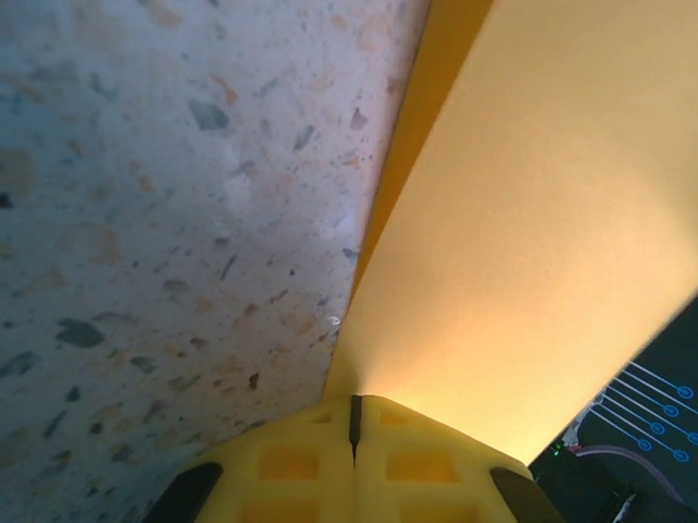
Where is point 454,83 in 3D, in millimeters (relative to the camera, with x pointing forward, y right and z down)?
(61, 15, -25)

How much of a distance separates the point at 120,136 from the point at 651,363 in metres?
0.735

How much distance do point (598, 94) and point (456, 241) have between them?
0.115 ft

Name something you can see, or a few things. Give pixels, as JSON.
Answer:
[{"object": "paper", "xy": [524, 219]}]

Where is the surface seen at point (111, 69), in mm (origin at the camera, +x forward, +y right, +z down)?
(35, -20, -16)

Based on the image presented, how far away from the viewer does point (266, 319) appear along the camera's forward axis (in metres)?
0.063

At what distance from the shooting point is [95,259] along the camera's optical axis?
0.042 m

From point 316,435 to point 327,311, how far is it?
0.021 metres

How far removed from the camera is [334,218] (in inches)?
2.48

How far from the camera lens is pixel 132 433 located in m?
0.056

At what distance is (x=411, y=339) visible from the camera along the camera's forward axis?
0.090m

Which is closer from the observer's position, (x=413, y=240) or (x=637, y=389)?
(x=413, y=240)

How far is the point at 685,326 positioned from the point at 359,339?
0.660 m

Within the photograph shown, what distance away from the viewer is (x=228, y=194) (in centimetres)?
4.9

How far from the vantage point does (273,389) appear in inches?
2.86

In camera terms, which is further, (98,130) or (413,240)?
(413,240)

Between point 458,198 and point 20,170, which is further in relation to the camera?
point 458,198

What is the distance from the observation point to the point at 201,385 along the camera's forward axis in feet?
0.198
